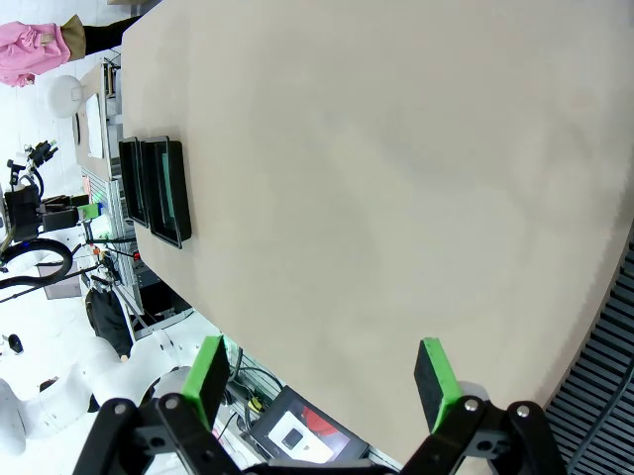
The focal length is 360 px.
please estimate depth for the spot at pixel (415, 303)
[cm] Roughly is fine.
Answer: 30cm
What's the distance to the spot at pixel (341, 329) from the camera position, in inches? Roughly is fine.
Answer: 15in
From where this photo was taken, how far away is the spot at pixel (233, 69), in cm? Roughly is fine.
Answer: 39cm
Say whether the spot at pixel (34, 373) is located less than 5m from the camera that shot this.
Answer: yes
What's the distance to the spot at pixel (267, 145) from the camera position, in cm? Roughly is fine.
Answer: 38cm
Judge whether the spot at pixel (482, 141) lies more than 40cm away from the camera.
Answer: no
